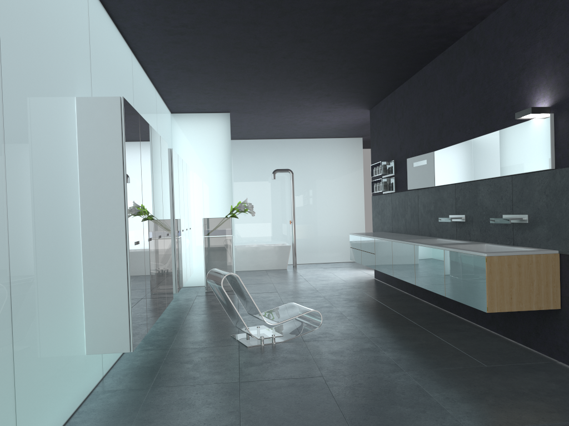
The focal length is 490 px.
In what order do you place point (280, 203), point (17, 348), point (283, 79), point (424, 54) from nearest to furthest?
point (17, 348) < point (424, 54) < point (283, 79) < point (280, 203)

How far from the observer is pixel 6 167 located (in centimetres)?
288

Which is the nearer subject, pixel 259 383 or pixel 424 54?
pixel 259 383

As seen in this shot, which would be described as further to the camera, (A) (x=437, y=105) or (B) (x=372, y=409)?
(A) (x=437, y=105)

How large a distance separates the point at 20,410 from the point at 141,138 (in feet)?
9.34

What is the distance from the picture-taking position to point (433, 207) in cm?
760

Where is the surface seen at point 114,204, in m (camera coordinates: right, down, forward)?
(-1.47, -0.17, 4.24)

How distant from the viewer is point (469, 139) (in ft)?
21.1

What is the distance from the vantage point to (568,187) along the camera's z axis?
4.51 metres

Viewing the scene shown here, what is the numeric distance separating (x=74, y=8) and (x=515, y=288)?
471 centimetres

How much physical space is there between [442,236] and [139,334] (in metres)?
4.69

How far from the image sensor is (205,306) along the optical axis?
8.34m

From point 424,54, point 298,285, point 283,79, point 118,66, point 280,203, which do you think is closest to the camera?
point 118,66

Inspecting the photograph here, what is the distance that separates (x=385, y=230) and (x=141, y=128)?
20.5 feet

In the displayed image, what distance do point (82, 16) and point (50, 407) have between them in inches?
131

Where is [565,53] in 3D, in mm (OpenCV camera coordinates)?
(2576, -1560, 4509)

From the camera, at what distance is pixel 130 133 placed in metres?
4.46

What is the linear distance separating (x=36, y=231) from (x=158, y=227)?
262cm

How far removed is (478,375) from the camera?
175 inches

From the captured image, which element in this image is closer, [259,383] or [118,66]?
[259,383]

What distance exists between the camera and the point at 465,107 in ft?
21.3

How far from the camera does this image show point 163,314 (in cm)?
773

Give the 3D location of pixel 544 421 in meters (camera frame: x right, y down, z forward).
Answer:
(1.82, 1.39, 3.45)
